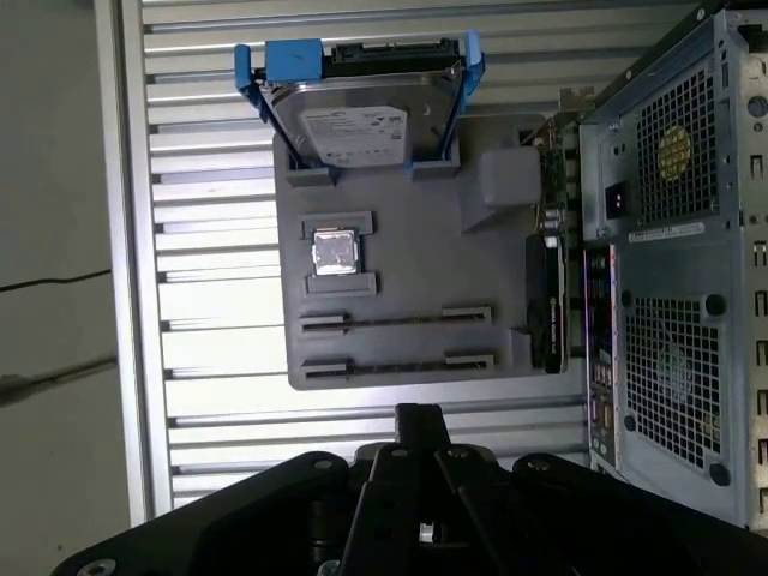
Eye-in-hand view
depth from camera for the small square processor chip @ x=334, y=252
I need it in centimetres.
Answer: 35.9 cm.
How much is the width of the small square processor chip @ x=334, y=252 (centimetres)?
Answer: 3.4 cm.
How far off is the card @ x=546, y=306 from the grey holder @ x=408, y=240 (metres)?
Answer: 0.118 m.
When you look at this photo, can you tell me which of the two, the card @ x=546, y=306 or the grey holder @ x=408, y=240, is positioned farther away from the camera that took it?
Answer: The grey holder.
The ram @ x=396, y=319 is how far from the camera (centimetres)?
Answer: 37.0 cm.
